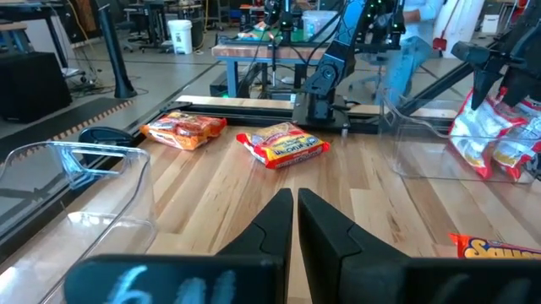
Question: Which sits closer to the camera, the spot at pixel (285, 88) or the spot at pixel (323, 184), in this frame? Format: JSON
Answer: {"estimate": "spot at pixel (323, 184)"}

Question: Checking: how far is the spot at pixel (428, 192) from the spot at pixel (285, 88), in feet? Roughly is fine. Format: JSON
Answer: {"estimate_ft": 8}

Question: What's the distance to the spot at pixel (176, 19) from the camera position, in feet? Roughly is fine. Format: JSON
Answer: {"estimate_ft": 18}

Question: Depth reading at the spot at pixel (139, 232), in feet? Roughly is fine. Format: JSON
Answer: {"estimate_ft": 1}

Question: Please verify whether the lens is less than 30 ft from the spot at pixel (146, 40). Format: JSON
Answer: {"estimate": true}

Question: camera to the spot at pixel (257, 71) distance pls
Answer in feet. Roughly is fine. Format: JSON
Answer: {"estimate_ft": 8}

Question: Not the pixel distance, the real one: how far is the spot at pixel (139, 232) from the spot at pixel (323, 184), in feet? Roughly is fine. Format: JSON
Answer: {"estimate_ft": 1}

